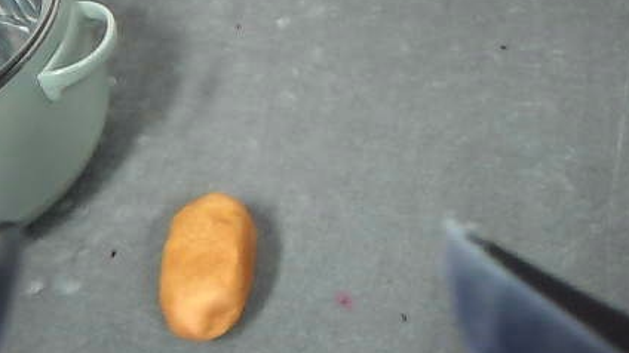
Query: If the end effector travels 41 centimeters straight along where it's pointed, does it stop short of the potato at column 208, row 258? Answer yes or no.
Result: No
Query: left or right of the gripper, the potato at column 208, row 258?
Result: left
